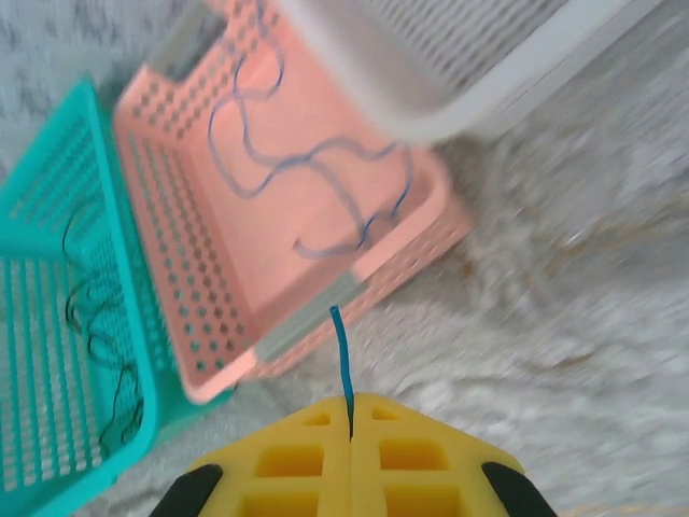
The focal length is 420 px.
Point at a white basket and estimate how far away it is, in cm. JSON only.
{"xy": [434, 70], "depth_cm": 29.9}
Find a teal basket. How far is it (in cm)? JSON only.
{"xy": [92, 393], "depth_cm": 45.3}
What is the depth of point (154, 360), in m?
0.267
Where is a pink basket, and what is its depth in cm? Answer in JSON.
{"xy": [278, 210], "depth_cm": 36.3}
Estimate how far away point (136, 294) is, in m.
0.282
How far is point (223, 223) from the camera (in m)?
0.400
